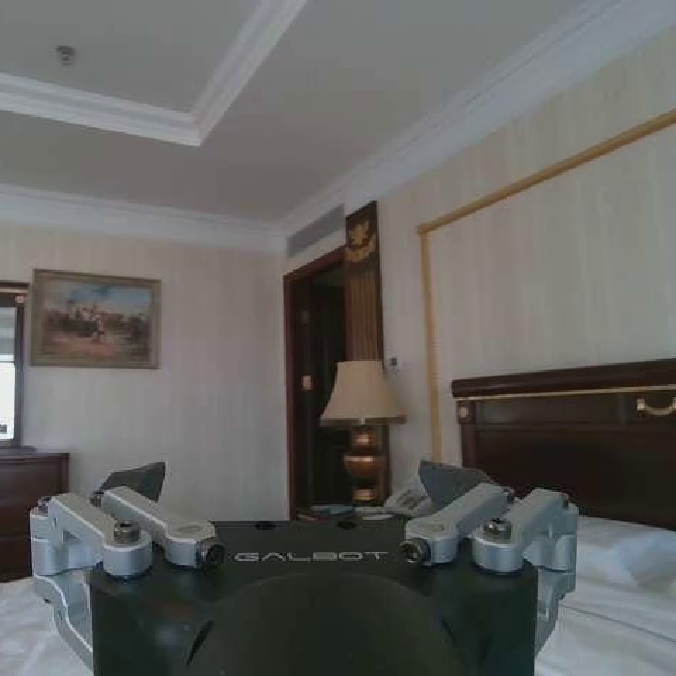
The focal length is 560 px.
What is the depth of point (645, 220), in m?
1.862
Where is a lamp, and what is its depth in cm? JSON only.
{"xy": [361, 409], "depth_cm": 279.0}
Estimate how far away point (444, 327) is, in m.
2.741
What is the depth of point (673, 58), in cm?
181.1
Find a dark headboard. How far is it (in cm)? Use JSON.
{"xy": [600, 424], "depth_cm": 196.8}
